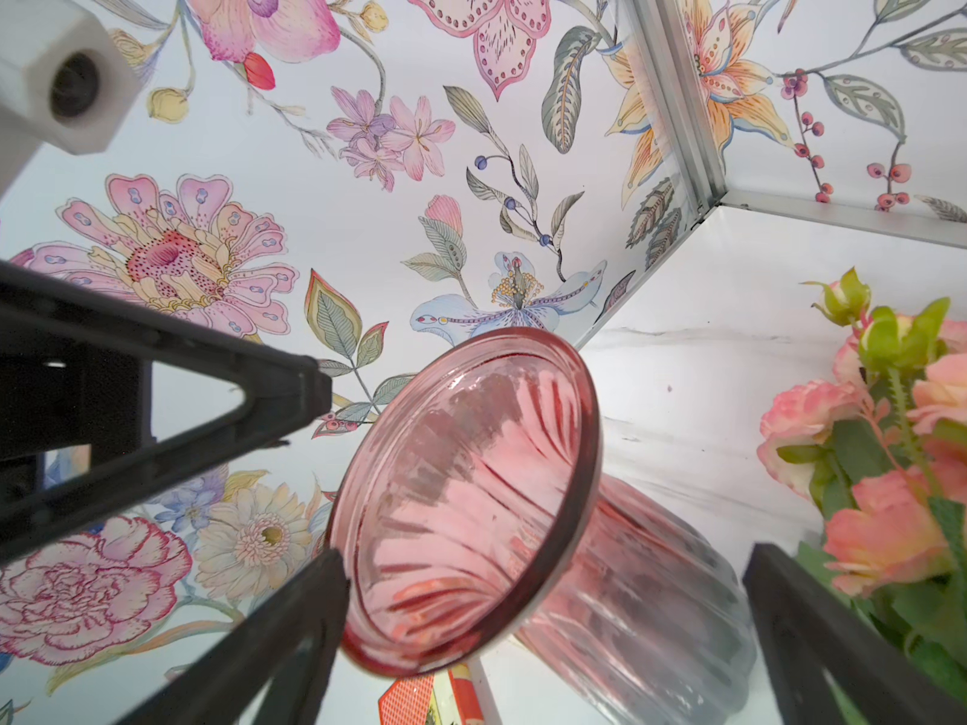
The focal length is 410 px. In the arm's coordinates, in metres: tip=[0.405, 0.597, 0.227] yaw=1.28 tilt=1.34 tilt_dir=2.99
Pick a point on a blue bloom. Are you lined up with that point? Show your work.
Blue bloom: pixel (446, 315)
Where the gripper would land if lowered vertically: (741, 723)
Gap right in the picture ≈ -0.178 m
Gap up in the picture ≈ 0.309 m
Picture right, in the arm's axes = (cos(yaw), sin(yaw)) = (cos(1.28), sin(1.28)) = (0.287, 0.958)
Picture up, in the arm's axes = (-sin(yaw), cos(yaw)) = (-0.958, 0.287)
Move = gap right · picture right + gap up · picture up = -0.178 · (0.287, 0.958) + 0.309 · (-0.958, 0.287) = (-0.347, -0.082) m
Goal = tip + move = (0.405, 0.597) + (-0.347, -0.082) = (0.058, 0.515) m
Length of the move = √((-0.347)² + (-0.082)²) = 0.357 m
Lined up (within 0.02 m)? 0.357 ≥ 0.02, so no
